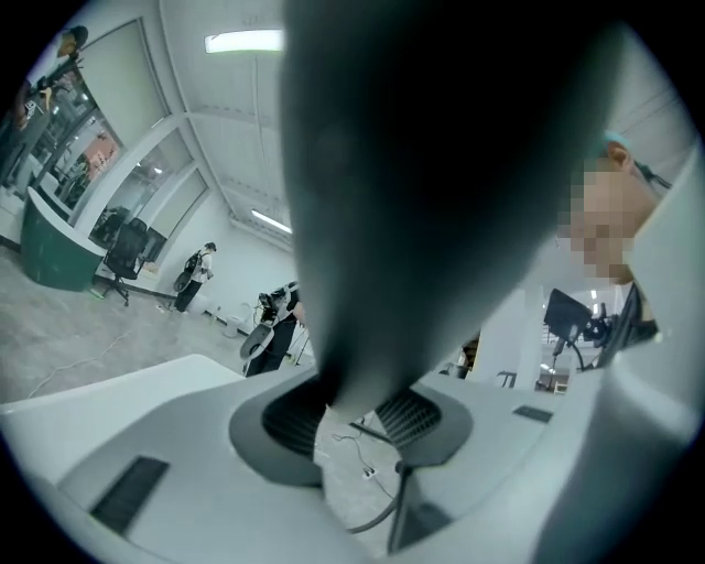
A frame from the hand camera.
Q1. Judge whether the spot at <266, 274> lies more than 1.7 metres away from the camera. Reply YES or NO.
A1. YES.

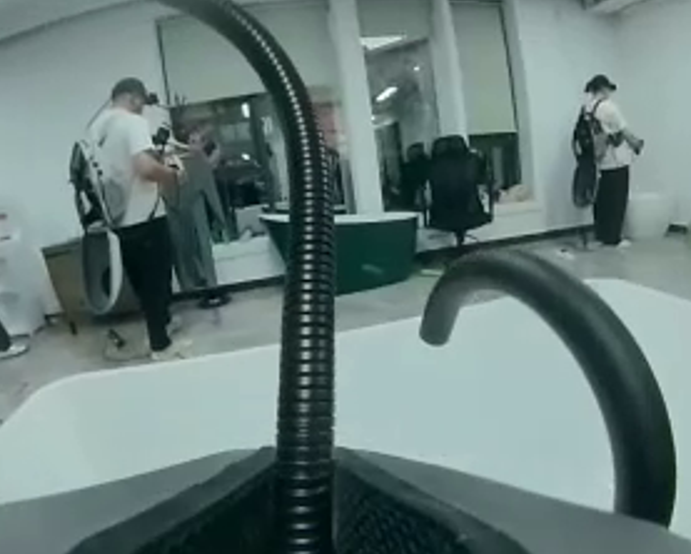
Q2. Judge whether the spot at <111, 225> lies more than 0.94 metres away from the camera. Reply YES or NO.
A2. YES.

